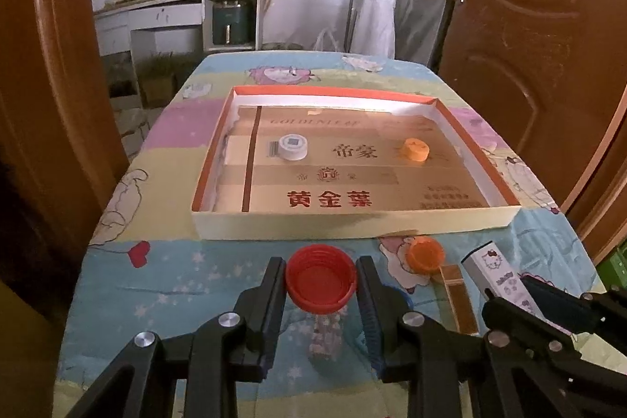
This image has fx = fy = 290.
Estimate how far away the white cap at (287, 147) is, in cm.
29.0
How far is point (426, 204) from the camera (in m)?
0.267
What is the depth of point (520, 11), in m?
0.551
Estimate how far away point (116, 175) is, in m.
0.247
